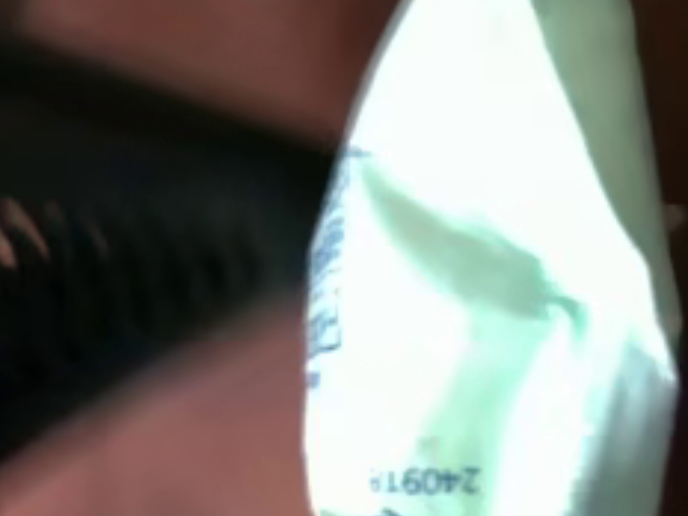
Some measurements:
Seen from the camera, of point (25, 452) and point (87, 478) the further one is point (87, 478).
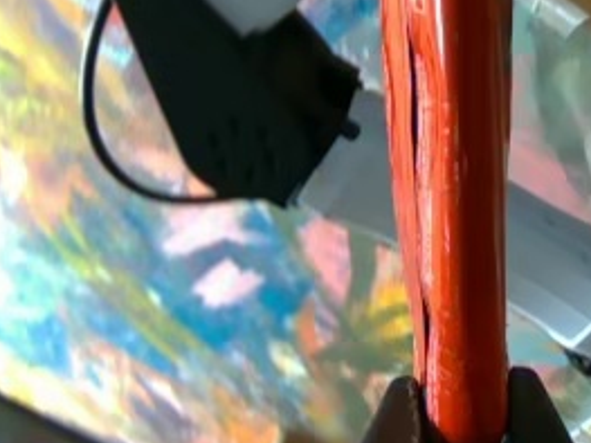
Seen from the camera, of point (450, 369) and point (533, 178) the further one is point (533, 178).
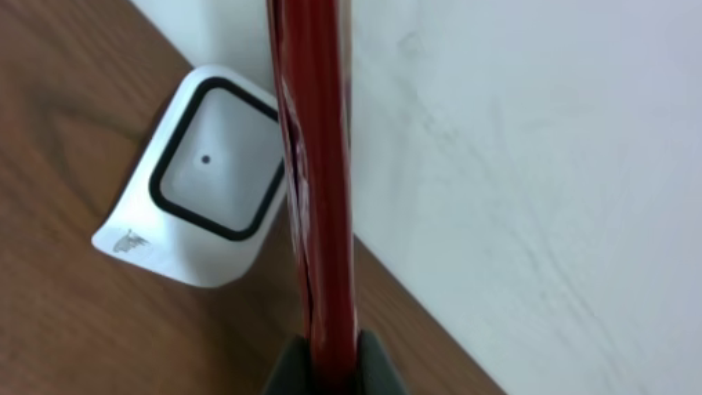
Seen from the camera, of point (451, 26) and point (601, 206) the further one is point (601, 206).
